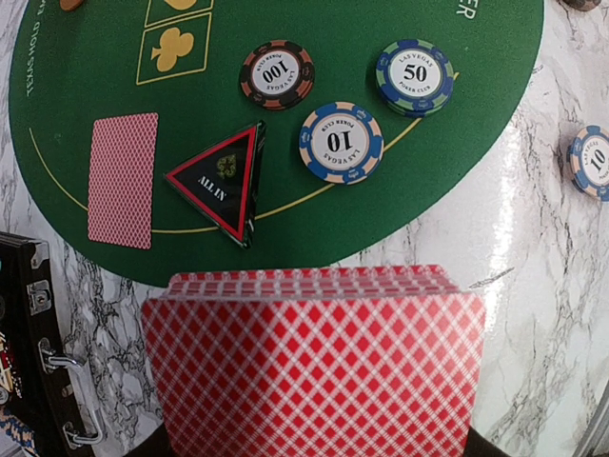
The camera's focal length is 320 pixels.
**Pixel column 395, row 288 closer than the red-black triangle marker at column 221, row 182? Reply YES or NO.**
YES

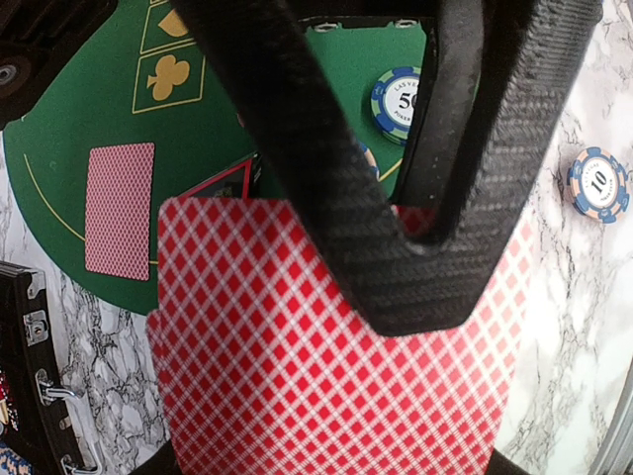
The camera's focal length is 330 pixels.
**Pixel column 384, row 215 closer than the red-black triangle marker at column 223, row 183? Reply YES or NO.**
YES

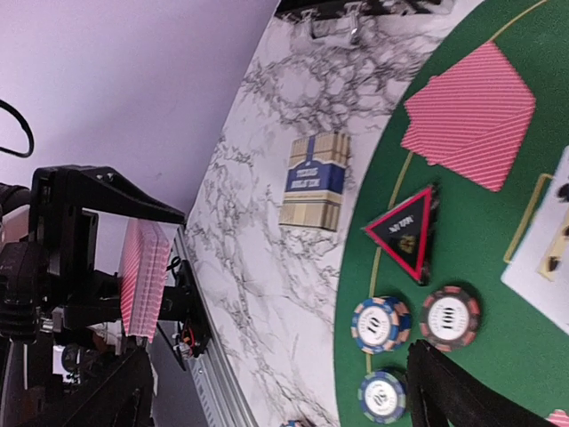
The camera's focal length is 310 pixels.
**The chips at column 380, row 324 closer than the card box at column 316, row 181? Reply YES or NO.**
YES

